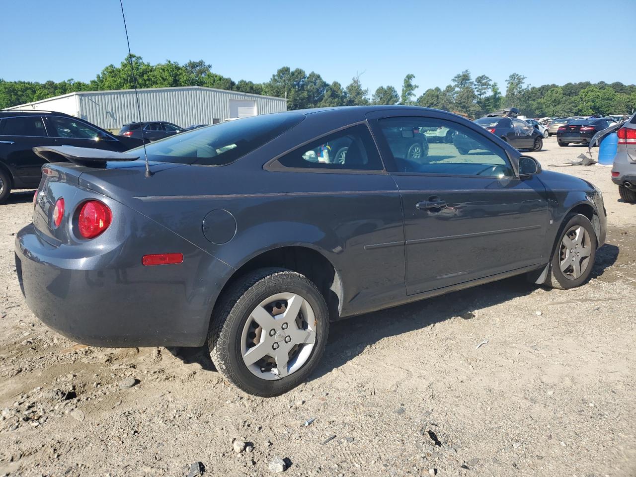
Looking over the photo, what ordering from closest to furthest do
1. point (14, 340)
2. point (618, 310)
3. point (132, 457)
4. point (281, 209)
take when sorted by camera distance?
1. point (132, 457)
2. point (281, 209)
3. point (14, 340)
4. point (618, 310)

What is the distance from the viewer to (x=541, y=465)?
2330 mm

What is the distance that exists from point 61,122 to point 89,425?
8.99 meters

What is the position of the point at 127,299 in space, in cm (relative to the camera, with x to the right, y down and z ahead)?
(-92, 29, 243)

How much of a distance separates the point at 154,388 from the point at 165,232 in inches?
41.7

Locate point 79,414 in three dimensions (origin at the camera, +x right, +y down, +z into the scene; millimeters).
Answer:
(-1261, 931, 2674)

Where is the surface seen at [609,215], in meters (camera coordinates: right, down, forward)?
(4.71, -0.37, 8.19)

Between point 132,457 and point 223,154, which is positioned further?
point 223,154

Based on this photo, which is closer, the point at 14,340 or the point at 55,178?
the point at 55,178

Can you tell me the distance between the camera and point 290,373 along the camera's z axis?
2922 mm

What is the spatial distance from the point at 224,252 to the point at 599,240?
4.03 meters

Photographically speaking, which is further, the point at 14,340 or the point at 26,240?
the point at 14,340

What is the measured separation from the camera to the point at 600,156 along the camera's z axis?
1465 cm

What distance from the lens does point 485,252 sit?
3824 millimetres

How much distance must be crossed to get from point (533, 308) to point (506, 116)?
24.9 metres

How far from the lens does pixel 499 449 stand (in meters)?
2.46

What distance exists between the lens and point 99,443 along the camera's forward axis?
244cm

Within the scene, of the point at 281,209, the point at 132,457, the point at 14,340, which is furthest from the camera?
the point at 14,340

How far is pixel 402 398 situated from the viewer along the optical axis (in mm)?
2889

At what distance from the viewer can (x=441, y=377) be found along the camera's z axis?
3.14m

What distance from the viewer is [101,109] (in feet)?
129

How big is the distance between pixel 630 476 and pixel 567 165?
15.5 meters

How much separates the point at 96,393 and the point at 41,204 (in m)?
1.12
